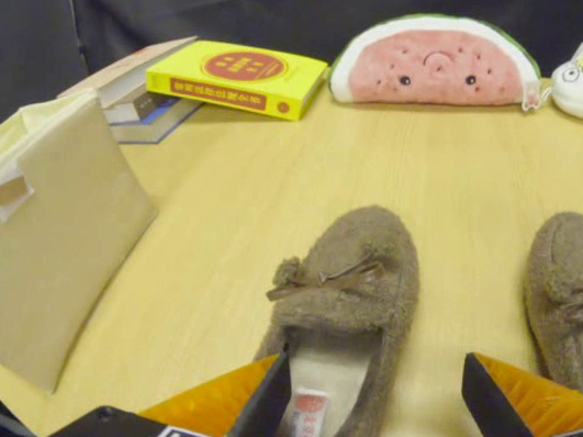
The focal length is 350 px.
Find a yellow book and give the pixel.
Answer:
(238, 79)

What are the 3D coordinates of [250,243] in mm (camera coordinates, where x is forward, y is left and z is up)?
(329, 39, -26)

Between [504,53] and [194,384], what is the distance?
0.540 metres

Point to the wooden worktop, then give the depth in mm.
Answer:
[447, 164], 353 mm

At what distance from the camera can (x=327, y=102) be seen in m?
0.528

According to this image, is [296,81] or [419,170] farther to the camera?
[296,81]

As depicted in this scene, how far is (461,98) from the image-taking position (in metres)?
0.421

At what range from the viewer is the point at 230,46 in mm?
592

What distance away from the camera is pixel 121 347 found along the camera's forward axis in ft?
0.865

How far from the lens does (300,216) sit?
34.1 cm

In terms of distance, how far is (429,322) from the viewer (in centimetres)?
22.4

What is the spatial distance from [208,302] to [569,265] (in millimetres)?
271

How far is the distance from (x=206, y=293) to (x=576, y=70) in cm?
56.0

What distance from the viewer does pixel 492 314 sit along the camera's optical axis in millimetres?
213

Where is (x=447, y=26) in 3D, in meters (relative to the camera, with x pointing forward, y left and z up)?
(0.368, -0.187, 0.293)

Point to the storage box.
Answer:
(27, 239)

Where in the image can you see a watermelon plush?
(436,63)

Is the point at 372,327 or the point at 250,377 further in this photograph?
the point at 372,327

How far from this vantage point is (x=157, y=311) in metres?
0.288

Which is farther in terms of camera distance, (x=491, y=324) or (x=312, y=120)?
(x=312, y=120)

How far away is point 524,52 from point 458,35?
101 mm
